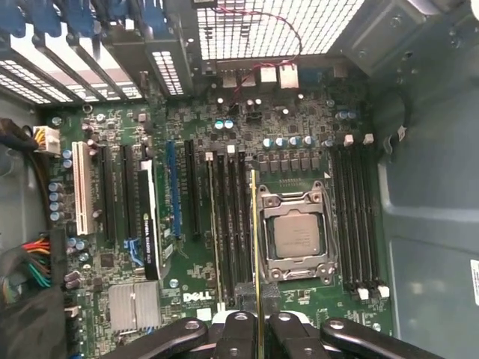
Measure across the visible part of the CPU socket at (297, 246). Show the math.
Physical span ≈ 8.2 cm
Endpoints: (293, 193), (300, 278)
Span in pixels = √((300 - 293)² + (278 - 193)²) = 85 px
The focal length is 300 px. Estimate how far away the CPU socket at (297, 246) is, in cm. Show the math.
Distance = focal length · physical span / span in pixels = 300 · 8.2 / 85 = 28.9 cm
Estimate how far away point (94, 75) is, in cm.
23.0
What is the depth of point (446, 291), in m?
0.222
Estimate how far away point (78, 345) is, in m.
0.273
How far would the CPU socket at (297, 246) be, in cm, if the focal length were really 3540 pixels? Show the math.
Distance = focal length · physical span / span in pixels = 3540 · 8.2 / 85 = 341.5 cm
